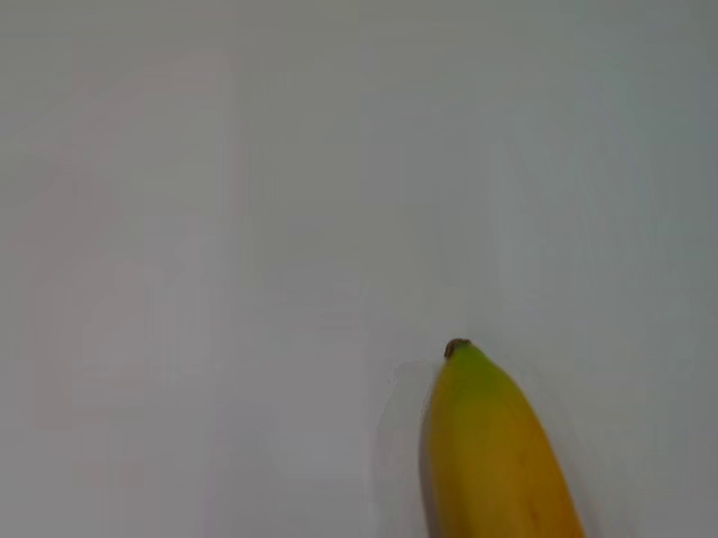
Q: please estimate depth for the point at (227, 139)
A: approx. 259 mm
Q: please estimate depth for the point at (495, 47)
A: approx. 285 mm
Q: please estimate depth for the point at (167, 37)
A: approx. 283 mm
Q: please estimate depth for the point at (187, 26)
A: approx. 286 mm
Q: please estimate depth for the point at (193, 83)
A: approx. 271 mm
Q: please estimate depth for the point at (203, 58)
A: approx. 278 mm
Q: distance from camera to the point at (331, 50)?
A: approx. 282 mm
